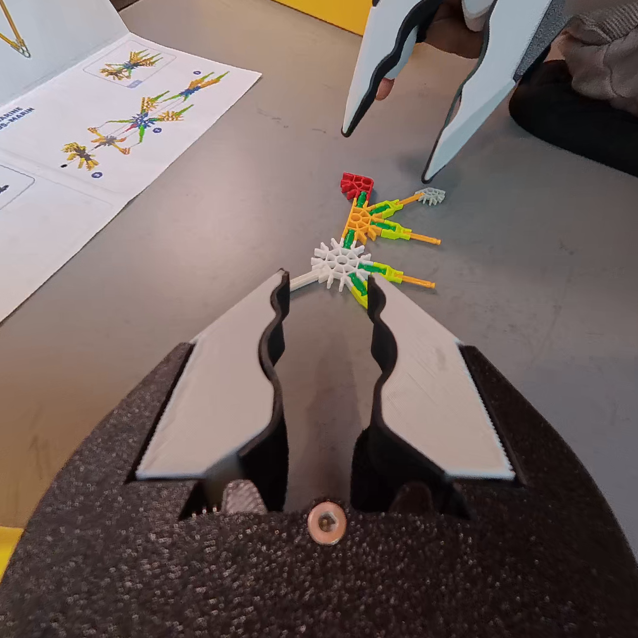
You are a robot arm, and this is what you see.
- From the camera's point of view, is the spot at pixel (594, 238) or the spot at pixel (420, 63) farther away?
= spot at pixel (420, 63)
- From the camera's point of view, is the folded white instruction sheet seen at (78, 155) or the grey table seen at (194, 241) farther away?
= folded white instruction sheet
- From the camera's point of view, is the small rod-and-connector toy assembly seen at (366, 233) or the spot at pixel (349, 611) farther away?
= small rod-and-connector toy assembly seen at (366, 233)
- From the camera's point of view, is the white snowflake connector seen at (340, 264) or the spot at pixel (344, 2) farther away?
= spot at pixel (344, 2)
- From the camera's point of view, is the spot at pixel (477, 311) or the spot at pixel (351, 75) farther away?
= spot at pixel (351, 75)
- please estimate depth for the spot at pixel (502, 228)
(in centimetres) Just the number.
= 23.0
- Length of the straight line joining the folded white instruction sheet seen at (78, 155) and the white snowflake connector seen at (340, 264), in centimetres? Just the number.
= 20.9
